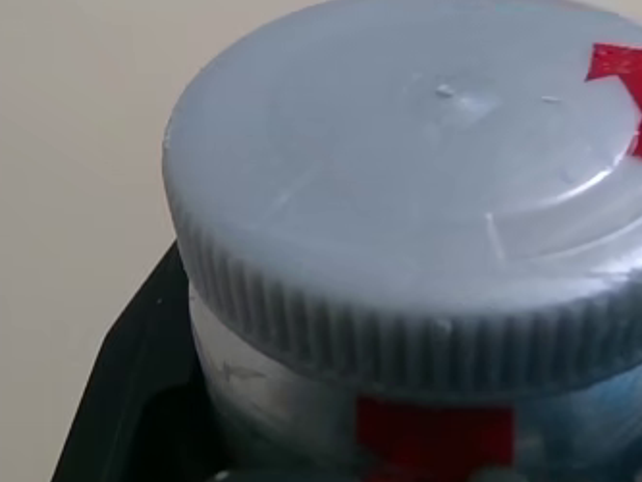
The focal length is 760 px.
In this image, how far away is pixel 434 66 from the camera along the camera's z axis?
77 millimetres

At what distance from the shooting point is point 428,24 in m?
0.084

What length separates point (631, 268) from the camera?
0.194ft

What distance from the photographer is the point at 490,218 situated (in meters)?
0.062

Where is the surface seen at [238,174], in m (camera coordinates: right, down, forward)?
(-0.007, -0.006, 0.069)

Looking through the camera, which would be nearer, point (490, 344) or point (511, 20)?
point (490, 344)

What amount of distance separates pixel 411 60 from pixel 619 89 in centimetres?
2.1

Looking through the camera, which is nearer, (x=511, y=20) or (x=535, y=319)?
(x=535, y=319)

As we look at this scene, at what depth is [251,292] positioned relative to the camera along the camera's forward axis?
65 mm

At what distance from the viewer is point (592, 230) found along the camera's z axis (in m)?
0.062

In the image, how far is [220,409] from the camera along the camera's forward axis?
0.082 meters

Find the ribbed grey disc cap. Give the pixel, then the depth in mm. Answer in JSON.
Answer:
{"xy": [450, 137], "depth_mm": 69}

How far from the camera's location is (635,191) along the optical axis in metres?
0.064

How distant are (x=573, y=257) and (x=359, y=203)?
0.060 ft

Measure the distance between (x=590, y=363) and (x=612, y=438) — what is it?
0.012 meters

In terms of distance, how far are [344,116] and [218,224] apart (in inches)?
0.65

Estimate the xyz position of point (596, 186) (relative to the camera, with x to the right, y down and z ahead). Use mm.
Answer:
(24, -5, 64)
